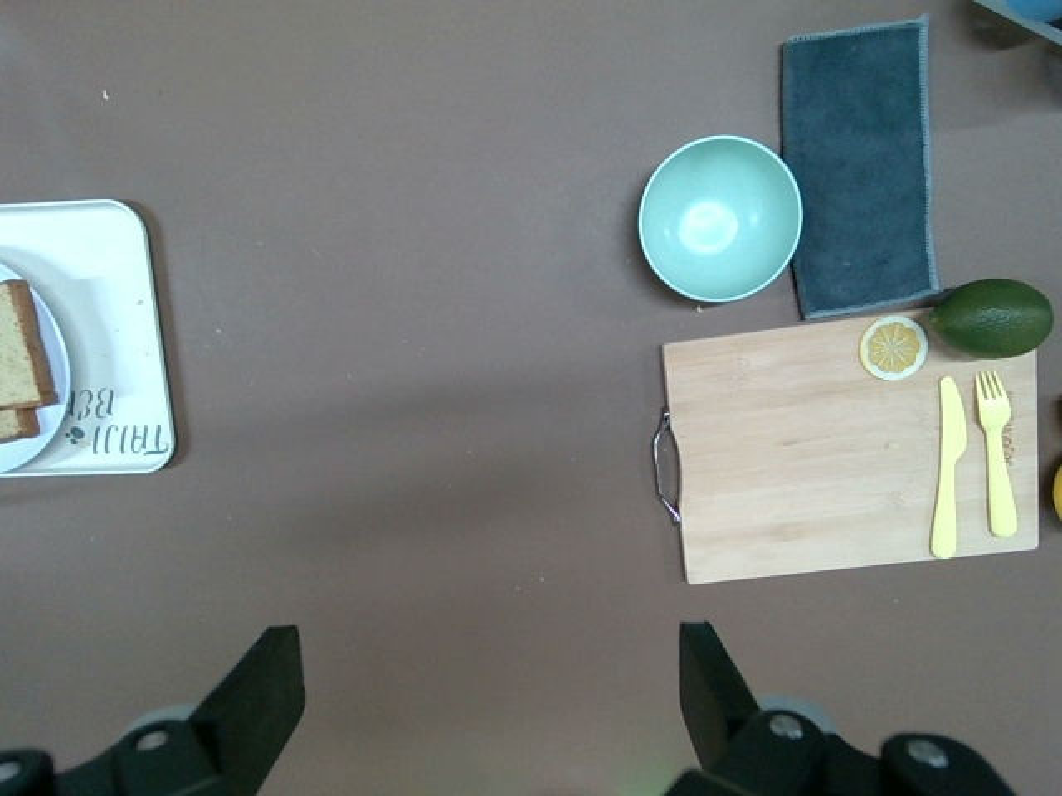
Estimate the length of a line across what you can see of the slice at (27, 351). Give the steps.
Actual size: about 11.6 cm
Opposite edges: (27, 284), (27, 407)
Apparent size = 407 - 284 = 123 px
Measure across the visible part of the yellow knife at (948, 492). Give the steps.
Actual size: about 16.6 cm
Opposite edges: (945, 558), (955, 382)
Apparent size = sqrt((955 - 945)^2 + (558 - 382)^2) = 176 px
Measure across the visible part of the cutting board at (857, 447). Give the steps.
Actual size: about 23.4 cm
Opposite edges: (845, 320), (869, 564)
Apparent size = sqrt((869 - 845)^2 + (564 - 320)^2) = 245 px
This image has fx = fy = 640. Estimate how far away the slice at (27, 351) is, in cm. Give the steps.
Distance from the camera = focal length * actual size / apparent size = 640 * 11.6 / 123 = 60.4 cm
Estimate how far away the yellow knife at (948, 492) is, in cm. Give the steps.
Distance from the camera = focal length * actual size / apparent size = 640 * 16.6 / 176 = 60.4 cm
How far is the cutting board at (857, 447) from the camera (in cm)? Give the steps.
Distance from the camera = focal length * actual size / apparent size = 640 * 23.4 / 245 = 61.1 cm
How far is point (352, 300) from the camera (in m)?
0.60
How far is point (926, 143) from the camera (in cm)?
55.0
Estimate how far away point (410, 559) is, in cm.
64.3
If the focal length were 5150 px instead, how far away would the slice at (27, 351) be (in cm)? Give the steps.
Distance from the camera = focal length * actual size / apparent size = 5150 * 11.6 / 123 = 485.7 cm
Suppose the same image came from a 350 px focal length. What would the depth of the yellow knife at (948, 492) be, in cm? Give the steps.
Distance from the camera = focal length * actual size / apparent size = 350 * 16.6 / 176 = 33.0 cm
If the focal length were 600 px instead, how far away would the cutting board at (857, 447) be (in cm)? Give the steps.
Distance from the camera = focal length * actual size / apparent size = 600 * 23.4 / 245 = 57.3 cm
